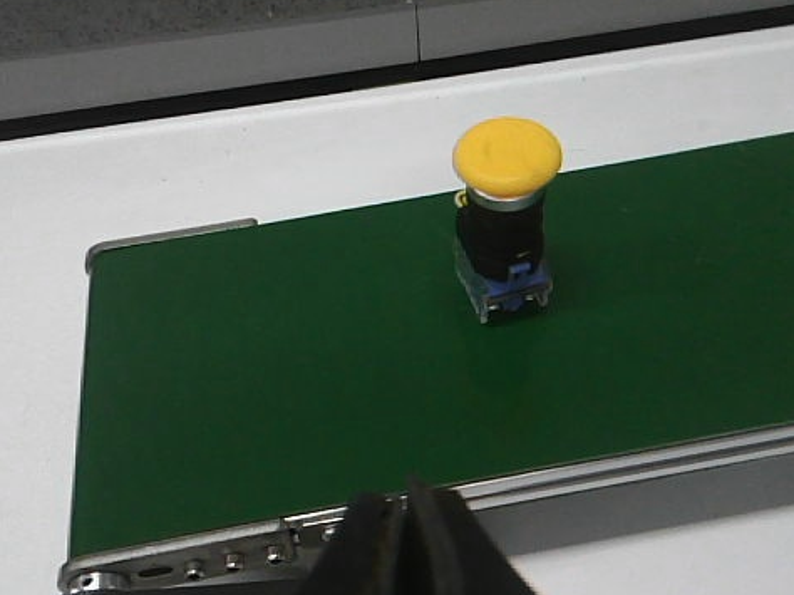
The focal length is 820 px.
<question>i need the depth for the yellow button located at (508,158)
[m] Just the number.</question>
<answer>0.279</answer>
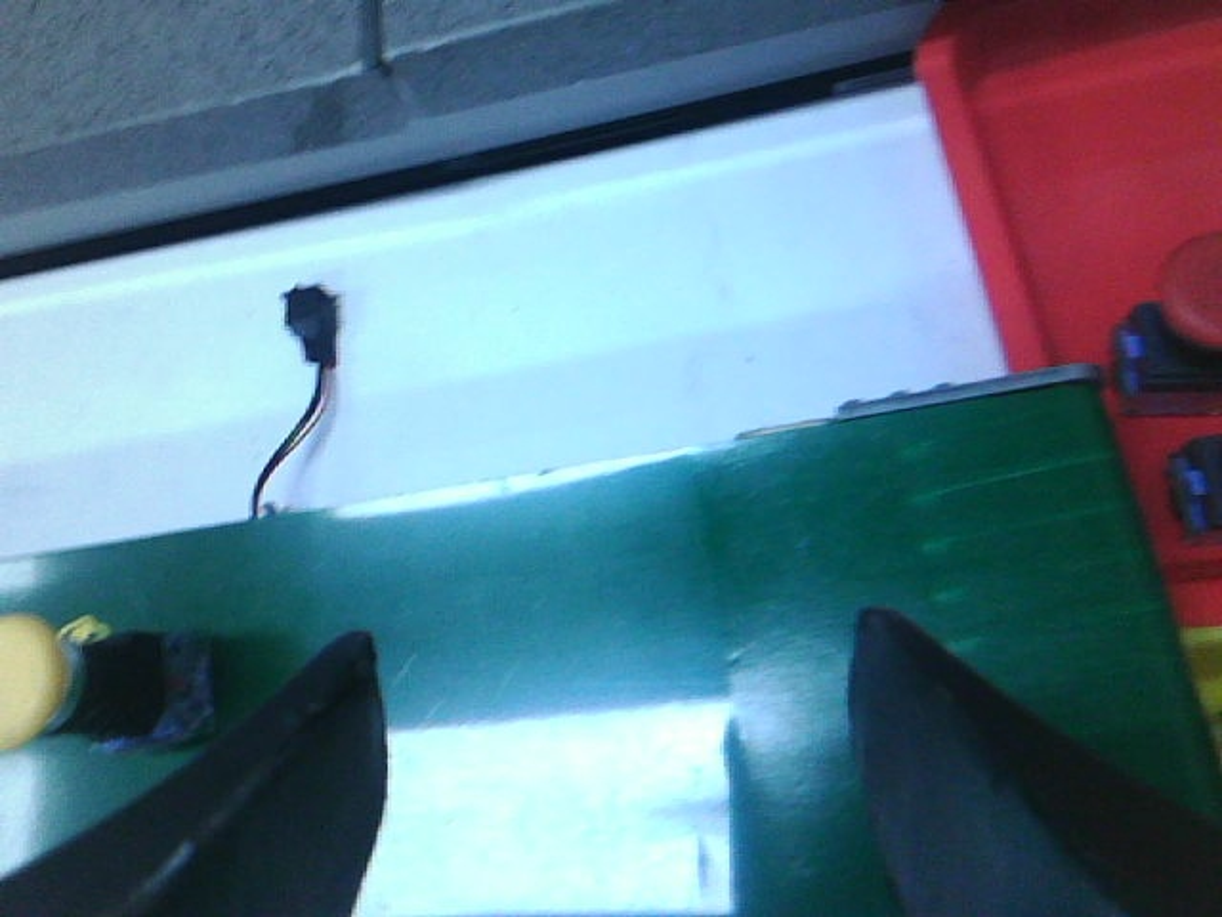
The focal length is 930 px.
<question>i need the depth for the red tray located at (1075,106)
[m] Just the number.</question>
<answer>0.372</answer>
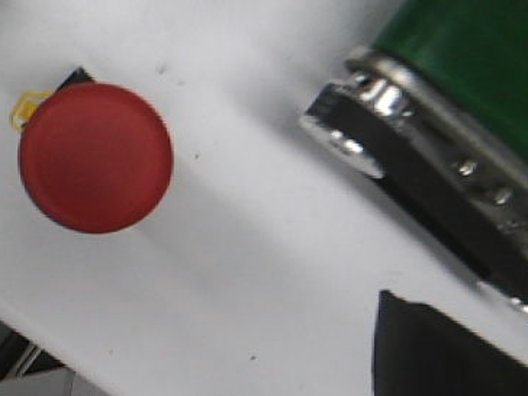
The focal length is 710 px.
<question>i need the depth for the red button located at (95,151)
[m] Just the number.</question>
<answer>0.176</answer>
